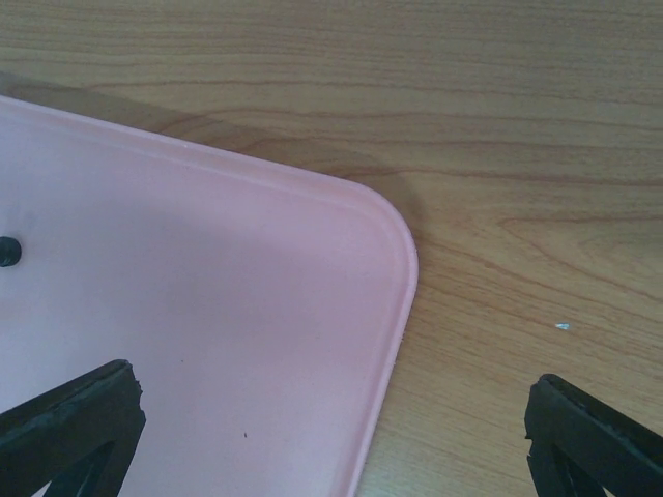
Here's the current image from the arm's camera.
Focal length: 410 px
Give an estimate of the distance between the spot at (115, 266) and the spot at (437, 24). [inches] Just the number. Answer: 7.1
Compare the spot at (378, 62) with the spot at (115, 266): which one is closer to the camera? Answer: spot at (378, 62)
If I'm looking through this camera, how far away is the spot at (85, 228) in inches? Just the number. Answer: 7.9
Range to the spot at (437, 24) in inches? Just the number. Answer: 6.4
